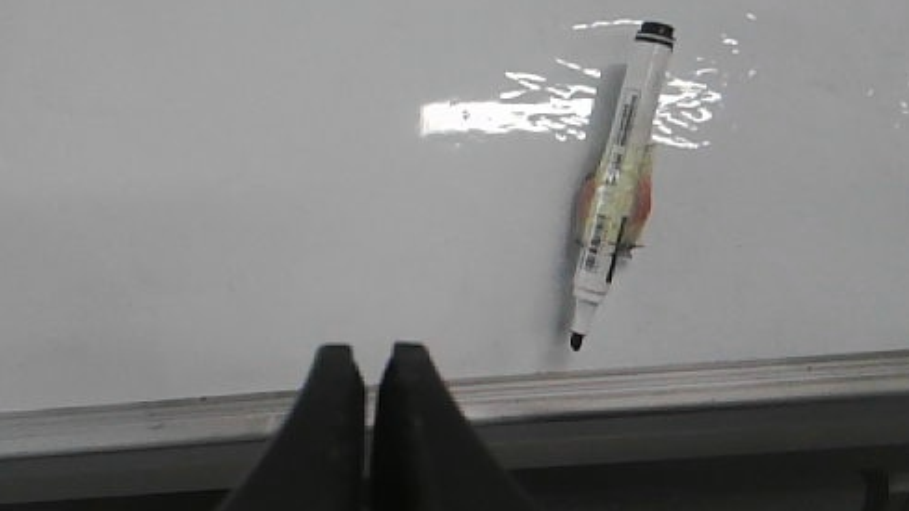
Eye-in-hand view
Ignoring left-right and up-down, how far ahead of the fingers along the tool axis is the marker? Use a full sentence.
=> The forward offset of the marker from the gripper's fingertips along the gripper's axis is 239 millimetres.
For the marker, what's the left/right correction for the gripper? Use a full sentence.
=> The left/right gap between the gripper fingers and the marker measures 102 millimetres right.
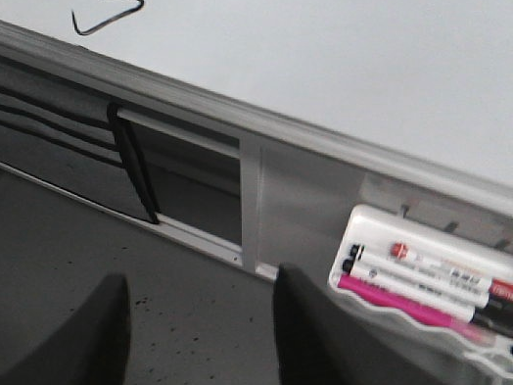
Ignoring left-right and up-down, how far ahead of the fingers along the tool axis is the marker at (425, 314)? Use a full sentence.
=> The forward offset of the marker at (425, 314) from the gripper's fingertips along the gripper's axis is 230 millimetres.
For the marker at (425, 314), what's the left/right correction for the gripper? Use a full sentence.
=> The left/right gap between the gripper fingers and the marker at (425, 314) measures 185 millimetres right.
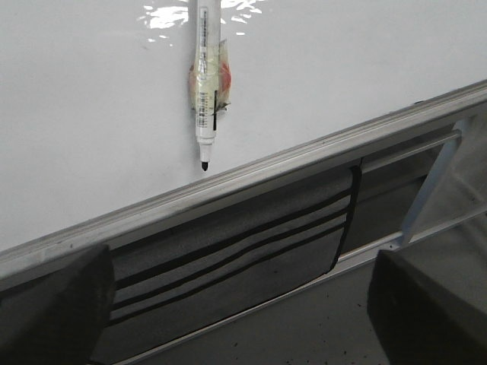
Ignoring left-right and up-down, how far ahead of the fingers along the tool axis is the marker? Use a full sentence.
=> The forward offset of the marker from the gripper's fingertips along the gripper's axis is 157 millimetres.
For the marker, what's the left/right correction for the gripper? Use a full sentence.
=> The left/right gap between the gripper fingers and the marker measures 21 millimetres left.
